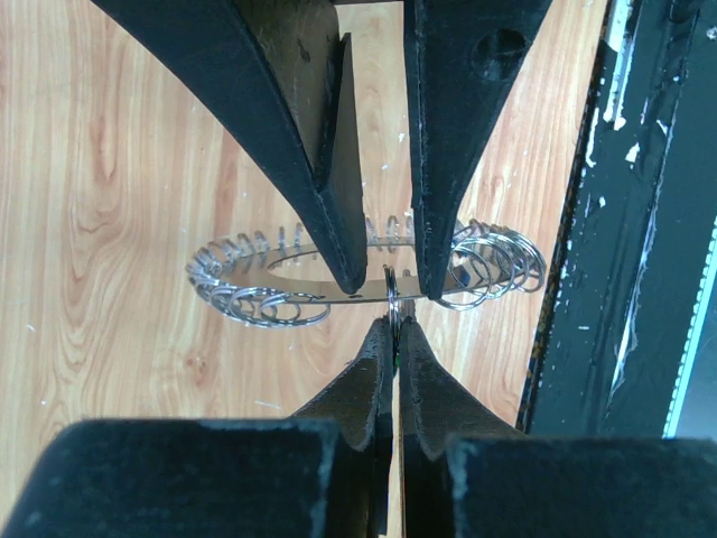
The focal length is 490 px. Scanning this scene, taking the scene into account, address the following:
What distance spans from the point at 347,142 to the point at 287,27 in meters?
0.04

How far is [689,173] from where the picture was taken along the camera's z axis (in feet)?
1.20

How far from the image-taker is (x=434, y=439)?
2.61 inches

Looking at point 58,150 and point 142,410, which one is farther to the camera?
point 142,410

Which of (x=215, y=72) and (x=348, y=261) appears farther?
(x=348, y=261)

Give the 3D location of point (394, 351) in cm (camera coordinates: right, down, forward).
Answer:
(0.9, 2.0, 11.9)

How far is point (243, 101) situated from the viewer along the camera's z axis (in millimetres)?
85

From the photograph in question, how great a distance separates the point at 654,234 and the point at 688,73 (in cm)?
12.7

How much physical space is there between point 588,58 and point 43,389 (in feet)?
1.69

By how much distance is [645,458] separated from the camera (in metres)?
0.03

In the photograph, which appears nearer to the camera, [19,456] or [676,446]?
[676,446]

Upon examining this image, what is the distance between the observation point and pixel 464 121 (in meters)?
0.09

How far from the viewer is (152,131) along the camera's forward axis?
1.267ft

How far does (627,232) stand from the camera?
376 millimetres

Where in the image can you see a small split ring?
[392, 294]

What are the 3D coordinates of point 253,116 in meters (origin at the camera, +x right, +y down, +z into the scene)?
(-0.018, -0.027, 0.088)

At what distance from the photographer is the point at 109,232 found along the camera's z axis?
1.313ft

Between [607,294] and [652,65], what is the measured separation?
18.3cm
